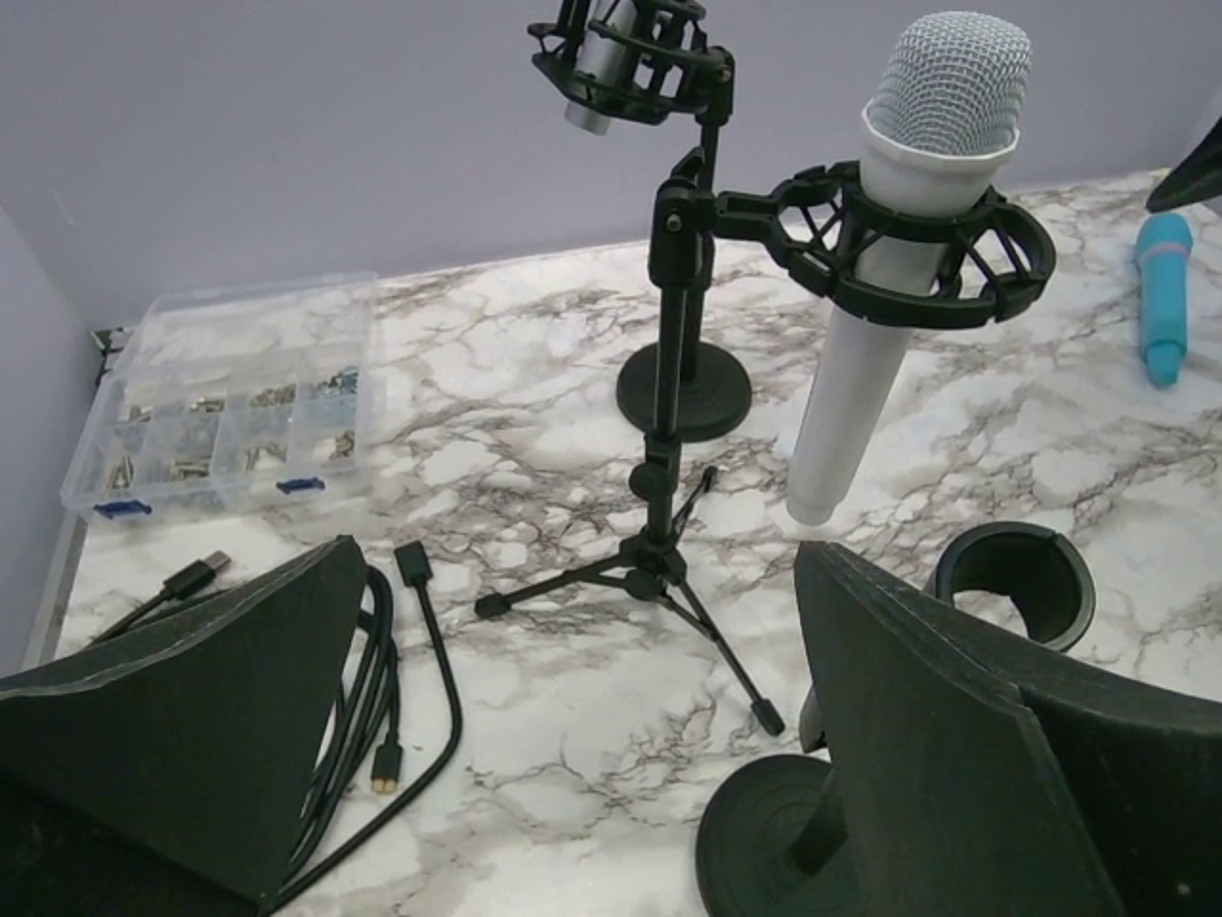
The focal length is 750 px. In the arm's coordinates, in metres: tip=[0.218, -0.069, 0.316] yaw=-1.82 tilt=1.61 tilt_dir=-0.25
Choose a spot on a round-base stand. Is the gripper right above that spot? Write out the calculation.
Round-base stand: at (749, 874)
Spot straight below the gripper: (601, 911)
Error right in the image: about 0.075 m
Error up in the image: about 0.014 m
Image right, in the arm's axes = (cos(yaw), sin(yaw)) = (cos(-1.82), sin(-1.82)) = (-0.247, -0.969)
Image up, in the arm's axes = (-sin(yaw), cos(yaw)) = (0.969, -0.247)
Move = error right * image right + error up * image up = 0.075 * (-0.247, -0.969) + 0.014 * (0.969, -0.247) = (-0.005, -0.076) m
Goal = tip + move = (0.218, -0.069) + (-0.005, -0.076) = (0.213, -0.145) m
Length of the move = sqrt((-0.005)^2 + (-0.076)^2) = 0.076 m
Lined up (within 0.02 m)? 0.076 >= 0.02, so no
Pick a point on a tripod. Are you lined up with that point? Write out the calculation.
Tripod: at (652, 562)
Spot straight below the gripper: (601, 911)
Error right in the image: about 0.029 m
Error up in the image: about 0.167 m
Image right, in the arm's axes = (cos(yaw), sin(yaw)) = (cos(-1.82), sin(-1.82)) = (-0.247, -0.969)
Image up, in the arm's axes = (-sin(yaw), cos(yaw)) = (0.969, -0.247)
Move = error right * image right + error up * image up = 0.029 * (-0.247, -0.969) + 0.167 * (0.969, -0.247) = (0.155, -0.069) m
Goal = tip + move = (0.218, -0.069) + (0.155, -0.069) = (0.373, -0.138) m
Length of the move = sqrt(0.155^2 + (-0.069)^2) = 0.170 m
Lined up (within 0.02 m)? 0.170 >= 0.02, so no
